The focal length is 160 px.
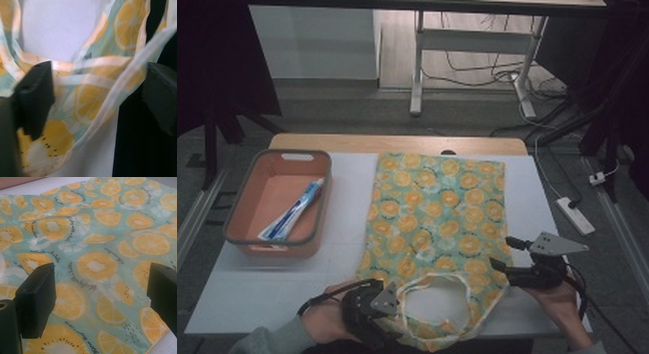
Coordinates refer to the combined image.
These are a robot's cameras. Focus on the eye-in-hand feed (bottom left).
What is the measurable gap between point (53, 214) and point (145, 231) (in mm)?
170

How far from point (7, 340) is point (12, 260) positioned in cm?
17.1

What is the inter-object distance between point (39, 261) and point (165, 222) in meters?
0.229

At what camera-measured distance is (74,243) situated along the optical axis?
0.229m

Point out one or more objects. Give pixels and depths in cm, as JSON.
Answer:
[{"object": "printed cloth", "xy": [138, 232], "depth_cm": 23.6}]

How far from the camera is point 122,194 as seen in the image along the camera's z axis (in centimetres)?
34.0

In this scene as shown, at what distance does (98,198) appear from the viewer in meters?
0.340

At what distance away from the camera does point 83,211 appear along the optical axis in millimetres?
289

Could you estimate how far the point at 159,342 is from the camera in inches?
5.95

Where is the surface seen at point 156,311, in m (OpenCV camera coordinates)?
(0.040, 0.027, 0.093)

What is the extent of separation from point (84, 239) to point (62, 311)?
0.130m

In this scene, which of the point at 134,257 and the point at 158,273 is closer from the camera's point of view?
the point at 158,273

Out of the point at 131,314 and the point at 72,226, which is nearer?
the point at 131,314

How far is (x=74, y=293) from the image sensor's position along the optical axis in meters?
0.170

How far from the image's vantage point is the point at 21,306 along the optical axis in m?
0.070

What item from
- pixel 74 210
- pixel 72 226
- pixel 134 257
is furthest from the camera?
pixel 74 210

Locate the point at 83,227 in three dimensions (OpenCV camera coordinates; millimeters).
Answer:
(-8, -62, 263)

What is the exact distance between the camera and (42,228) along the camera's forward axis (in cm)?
25.1
